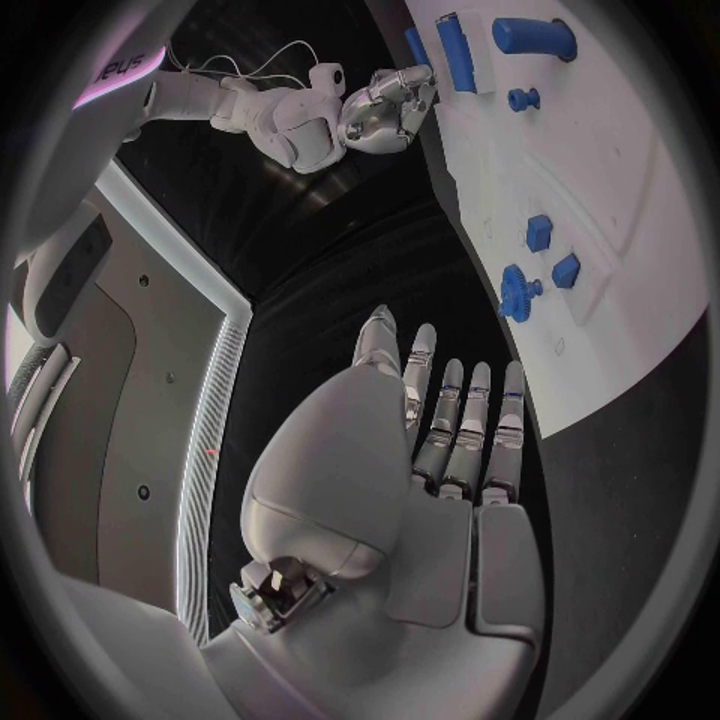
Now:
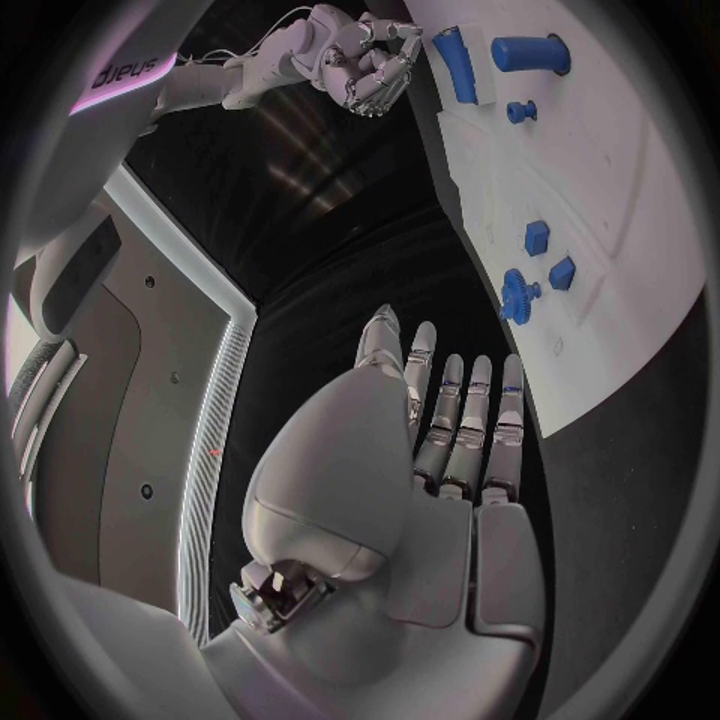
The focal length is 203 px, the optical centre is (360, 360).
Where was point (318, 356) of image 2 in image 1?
[314, 353]
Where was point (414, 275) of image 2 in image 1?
[411, 271]
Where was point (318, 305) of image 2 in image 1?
[314, 301]
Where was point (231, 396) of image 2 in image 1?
[227, 396]
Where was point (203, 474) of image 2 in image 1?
[200, 473]
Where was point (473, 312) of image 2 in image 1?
[470, 308]
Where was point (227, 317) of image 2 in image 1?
[222, 314]
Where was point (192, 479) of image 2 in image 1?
[189, 478]
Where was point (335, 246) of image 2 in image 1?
[330, 242]
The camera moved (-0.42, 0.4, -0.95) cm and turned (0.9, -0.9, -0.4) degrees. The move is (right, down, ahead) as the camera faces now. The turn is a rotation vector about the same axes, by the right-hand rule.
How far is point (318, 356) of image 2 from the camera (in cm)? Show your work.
Same point in image 1: (314, 353)
Lens distortion: small
Without the rotation = (314, 353) rotated by (-0.9, 0.9, 0.4) degrees = (317, 356)
Parallax in x = 317 − 318 = -1 px, too small to triangulate
Depth ≈ 100.8 cm
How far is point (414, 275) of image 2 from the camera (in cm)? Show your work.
Same point in image 1: (411, 271)
Lens distortion: too large to triangulate
Depth ≈ 84.1 cm
